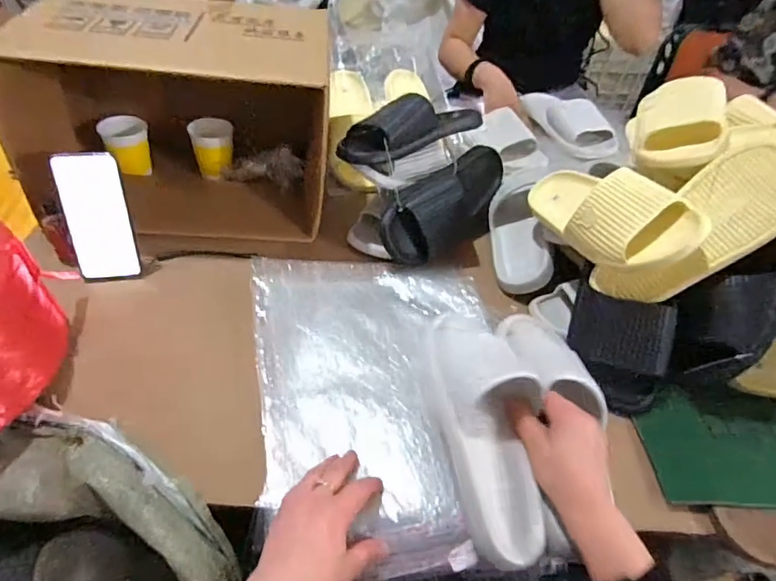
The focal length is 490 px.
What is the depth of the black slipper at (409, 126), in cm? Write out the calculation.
Opposite edges: (344, 161), (474, 109)
Real span across the view ≈ 20.9 cm
Span in pixels = sqrt((474 - 344)^2 + (161 - 109)^2) = 140 px
Depth = focal length * real span / span in pixels = 490 * 20.9 / 140 = 73.2 cm
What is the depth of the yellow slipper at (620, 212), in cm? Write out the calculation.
Opposite edges: (544, 177), (685, 258)
Real span across the view ≈ 20.3 cm
Span in pixels = sqrt((685 - 544)^2 + (258 - 177)^2) = 163 px
Depth = focal length * real span / span in pixels = 490 * 20.3 / 163 = 61.0 cm
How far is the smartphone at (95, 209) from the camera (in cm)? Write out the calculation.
Opposite edges: (80, 153), (113, 280)
Real span across the view ≈ 16.6 cm
Span in pixels = sqrt((113 - 80)^2 + (280 - 153)^2) = 131 px
Depth = focal length * real span / span in pixels = 490 * 16.6 / 131 = 62.1 cm
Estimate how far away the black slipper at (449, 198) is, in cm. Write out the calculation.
Opposite edges: (383, 246), (503, 176)
Real span across the view ≈ 21.1 cm
Span in pixels = sqrt((503 - 383)^2 + (246 - 176)^2) = 139 px
Depth = focal length * real span / span in pixels = 490 * 21.1 / 139 = 74.4 cm
